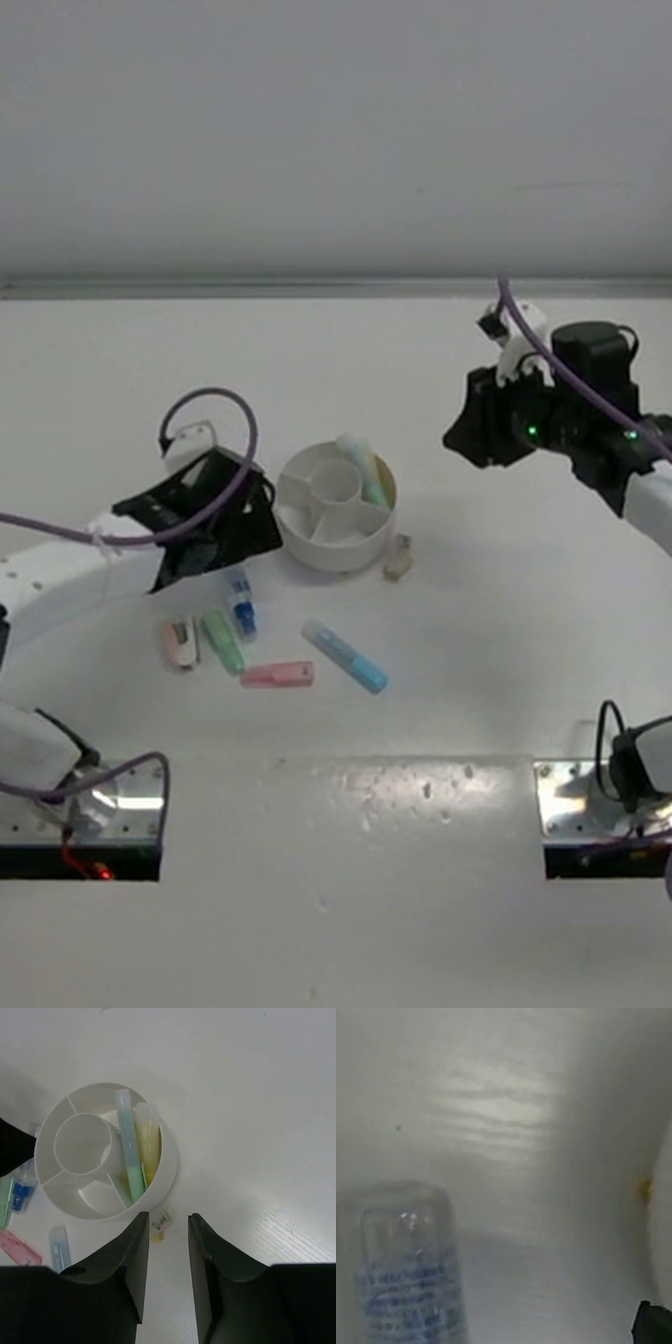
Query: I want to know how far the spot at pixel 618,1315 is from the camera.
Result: 0.214 m
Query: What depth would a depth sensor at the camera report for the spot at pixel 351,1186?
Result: 0.191 m
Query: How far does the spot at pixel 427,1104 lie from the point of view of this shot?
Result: 0.192 m
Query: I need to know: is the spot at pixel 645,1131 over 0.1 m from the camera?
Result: yes
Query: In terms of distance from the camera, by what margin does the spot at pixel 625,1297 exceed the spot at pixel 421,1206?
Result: 0.034 m
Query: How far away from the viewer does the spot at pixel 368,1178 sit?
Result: 0.191 m
